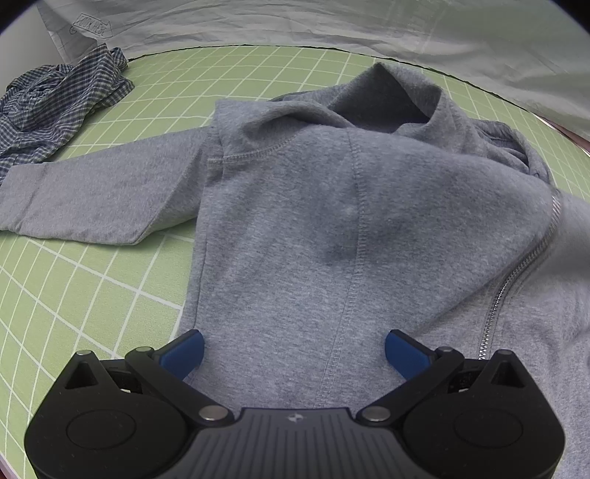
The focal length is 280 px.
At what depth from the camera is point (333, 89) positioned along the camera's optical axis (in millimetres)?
184

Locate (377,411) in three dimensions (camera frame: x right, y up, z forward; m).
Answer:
(0.021, -0.036, 0.061)

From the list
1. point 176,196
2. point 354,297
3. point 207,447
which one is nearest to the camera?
point 207,447

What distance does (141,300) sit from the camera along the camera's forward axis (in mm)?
166

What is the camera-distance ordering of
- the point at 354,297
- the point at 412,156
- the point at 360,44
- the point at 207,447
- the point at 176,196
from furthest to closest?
the point at 360,44 > the point at 176,196 > the point at 354,297 > the point at 412,156 > the point at 207,447

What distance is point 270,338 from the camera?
14.4 cm

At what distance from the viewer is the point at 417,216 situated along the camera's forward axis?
129 mm

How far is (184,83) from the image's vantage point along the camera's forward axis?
0.298 metres

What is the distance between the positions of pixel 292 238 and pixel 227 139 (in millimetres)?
72

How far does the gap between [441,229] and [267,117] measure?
0.117m

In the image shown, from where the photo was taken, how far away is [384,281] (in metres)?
0.146

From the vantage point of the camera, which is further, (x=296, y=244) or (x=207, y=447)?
(x=296, y=244)

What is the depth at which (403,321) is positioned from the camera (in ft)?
0.463

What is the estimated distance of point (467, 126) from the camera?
14.8cm

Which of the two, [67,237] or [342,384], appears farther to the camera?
[67,237]

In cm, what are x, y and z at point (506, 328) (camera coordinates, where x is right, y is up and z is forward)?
(13.5, -3.9, 13.3)

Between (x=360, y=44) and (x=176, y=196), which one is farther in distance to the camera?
(x=360, y=44)

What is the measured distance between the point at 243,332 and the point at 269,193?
0.267 feet

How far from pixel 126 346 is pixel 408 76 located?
0.259 m

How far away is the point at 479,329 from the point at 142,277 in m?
0.223

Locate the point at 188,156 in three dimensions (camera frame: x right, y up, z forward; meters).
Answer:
(-0.094, 0.098, 0.217)

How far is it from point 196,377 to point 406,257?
13.3cm

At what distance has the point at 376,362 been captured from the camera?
13.4cm
